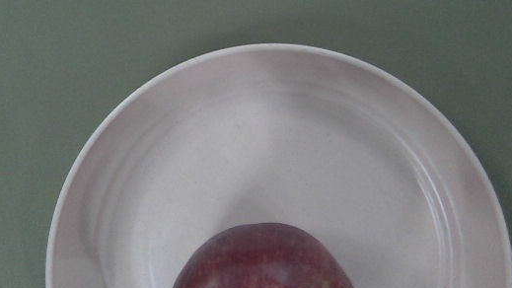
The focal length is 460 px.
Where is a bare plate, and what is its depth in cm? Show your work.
Pixel: (304, 136)
Endpoints: (64, 183), (489, 183)
Apparent size = 489 - 64 = 425 px
Real size ≈ 18.4 cm
Depth = focal length · real size / apparent size = 460 · 18.4 / 425 = 19.9 cm
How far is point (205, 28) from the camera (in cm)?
23.1
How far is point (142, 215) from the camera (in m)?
0.220
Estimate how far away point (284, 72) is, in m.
0.210
